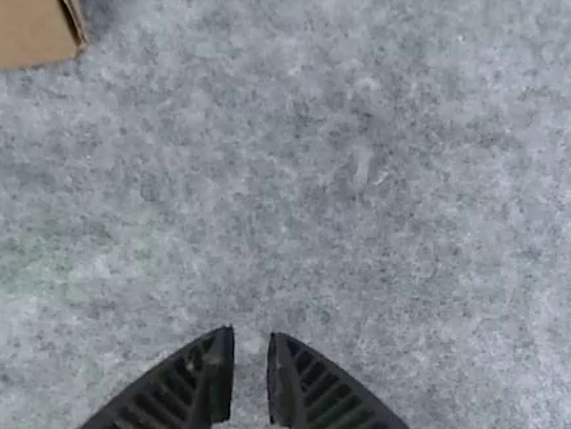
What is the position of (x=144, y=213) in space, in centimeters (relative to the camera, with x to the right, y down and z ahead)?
(-4.7, 0.0, 19.9)

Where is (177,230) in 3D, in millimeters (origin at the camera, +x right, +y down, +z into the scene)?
(-37, 6, 199)

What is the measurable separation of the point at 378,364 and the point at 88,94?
0.134 metres

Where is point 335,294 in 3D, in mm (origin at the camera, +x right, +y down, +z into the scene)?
(17, 28, 201)

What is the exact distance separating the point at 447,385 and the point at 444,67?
114 millimetres

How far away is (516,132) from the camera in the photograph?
217mm

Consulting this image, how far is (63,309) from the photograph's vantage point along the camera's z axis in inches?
7.53

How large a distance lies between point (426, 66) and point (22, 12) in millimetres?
133

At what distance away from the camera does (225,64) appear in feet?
0.685

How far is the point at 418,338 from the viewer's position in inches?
7.96

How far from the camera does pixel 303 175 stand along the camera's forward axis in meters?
0.207

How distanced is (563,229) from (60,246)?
176 millimetres

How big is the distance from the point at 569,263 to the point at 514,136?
0.050 meters

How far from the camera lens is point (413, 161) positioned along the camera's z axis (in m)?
0.212

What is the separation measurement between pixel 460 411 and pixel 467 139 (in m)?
0.097

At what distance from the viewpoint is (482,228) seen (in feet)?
0.691

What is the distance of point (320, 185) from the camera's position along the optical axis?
207 millimetres

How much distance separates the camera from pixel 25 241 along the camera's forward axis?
0.193 metres
